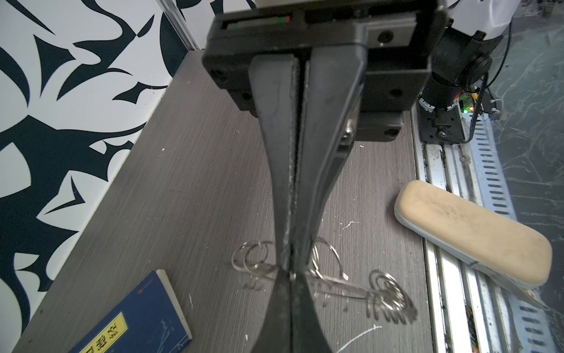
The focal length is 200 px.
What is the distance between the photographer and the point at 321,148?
0.077 meters

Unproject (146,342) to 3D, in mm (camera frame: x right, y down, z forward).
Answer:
(-232, 262, 319)

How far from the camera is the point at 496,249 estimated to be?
0.253 m

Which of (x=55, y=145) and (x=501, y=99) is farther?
(x=55, y=145)

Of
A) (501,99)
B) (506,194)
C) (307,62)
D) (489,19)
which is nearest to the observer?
(307,62)

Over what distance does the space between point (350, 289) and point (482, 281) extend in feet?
0.592

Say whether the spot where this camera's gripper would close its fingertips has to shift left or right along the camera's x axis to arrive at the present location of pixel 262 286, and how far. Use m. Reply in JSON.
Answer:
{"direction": "left", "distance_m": 0.044}

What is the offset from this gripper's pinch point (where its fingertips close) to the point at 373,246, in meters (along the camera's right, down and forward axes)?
(0.140, 0.070, 0.232)

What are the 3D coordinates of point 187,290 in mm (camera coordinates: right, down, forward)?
(-184, 205, 354)

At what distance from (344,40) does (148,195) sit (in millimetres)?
539

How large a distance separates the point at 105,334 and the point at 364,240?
0.461 metres

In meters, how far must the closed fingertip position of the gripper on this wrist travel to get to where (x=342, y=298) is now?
0.264

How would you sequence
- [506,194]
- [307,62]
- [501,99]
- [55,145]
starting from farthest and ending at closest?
[55,145], [501,99], [506,194], [307,62]

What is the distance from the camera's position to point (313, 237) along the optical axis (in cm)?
8.1

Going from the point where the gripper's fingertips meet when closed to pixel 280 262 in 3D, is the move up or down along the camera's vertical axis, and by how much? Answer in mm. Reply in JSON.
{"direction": "up", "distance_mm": 17}

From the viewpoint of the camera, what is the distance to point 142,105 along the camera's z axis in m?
0.609

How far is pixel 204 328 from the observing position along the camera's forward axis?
323 millimetres

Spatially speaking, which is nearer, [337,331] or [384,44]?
[384,44]

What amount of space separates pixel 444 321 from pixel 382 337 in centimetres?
8.7

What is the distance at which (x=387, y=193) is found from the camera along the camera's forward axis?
36.0 centimetres

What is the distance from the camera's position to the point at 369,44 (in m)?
0.084

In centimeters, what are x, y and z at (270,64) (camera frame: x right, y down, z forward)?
(-0.8, -4.2, 8.4)

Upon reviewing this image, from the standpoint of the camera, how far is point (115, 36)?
52.9cm

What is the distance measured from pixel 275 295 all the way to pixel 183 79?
0.748 m

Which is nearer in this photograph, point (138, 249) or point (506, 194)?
point (506, 194)

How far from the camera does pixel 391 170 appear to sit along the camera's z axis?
1.238 feet

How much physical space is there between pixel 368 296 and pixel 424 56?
0.316 meters
